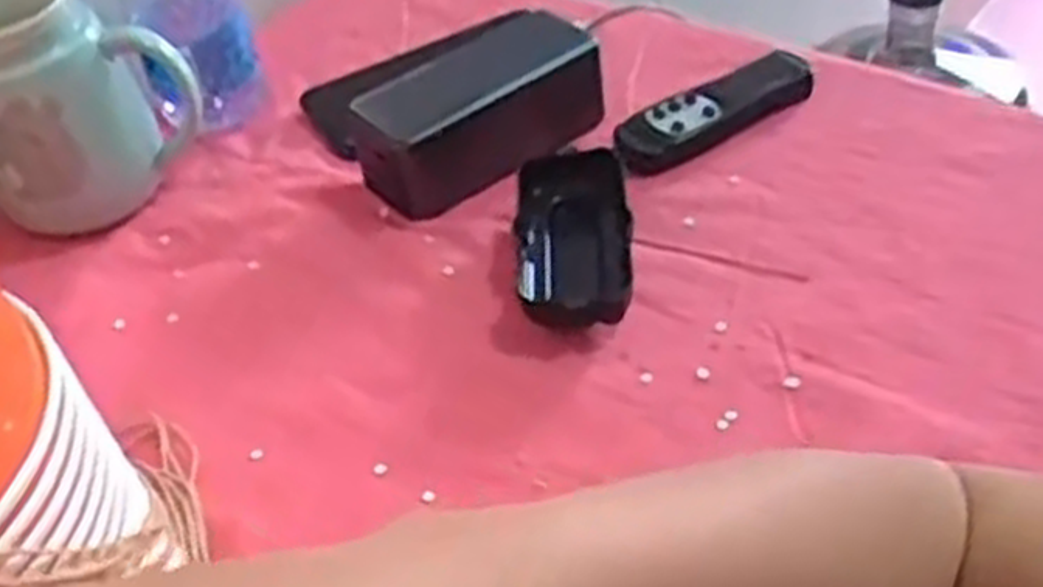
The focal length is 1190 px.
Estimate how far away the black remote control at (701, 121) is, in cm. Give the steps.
Edge pixels: (619, 157), (809, 63)
True span parallel to the image plane ≈ 11.2 cm
Apparent span = √((809 - 619)² + (157 - 63)²) = 212 px
Depth = focal length · true span / apparent span = 1190 · 11.2 / 212 = 62.9 cm
